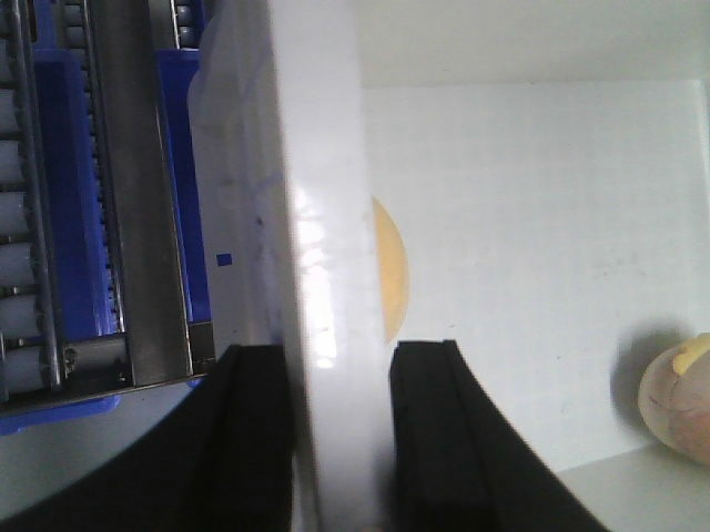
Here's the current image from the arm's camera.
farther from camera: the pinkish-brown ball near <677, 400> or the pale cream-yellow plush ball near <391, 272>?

the pinkish-brown ball

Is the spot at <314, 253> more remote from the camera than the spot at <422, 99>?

no

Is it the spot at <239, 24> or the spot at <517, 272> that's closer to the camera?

the spot at <239, 24>

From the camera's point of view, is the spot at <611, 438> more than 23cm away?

yes

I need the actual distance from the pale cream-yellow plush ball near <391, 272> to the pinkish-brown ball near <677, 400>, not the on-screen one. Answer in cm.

19cm

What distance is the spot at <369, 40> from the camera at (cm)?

23cm

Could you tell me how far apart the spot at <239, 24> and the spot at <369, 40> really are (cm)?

13cm

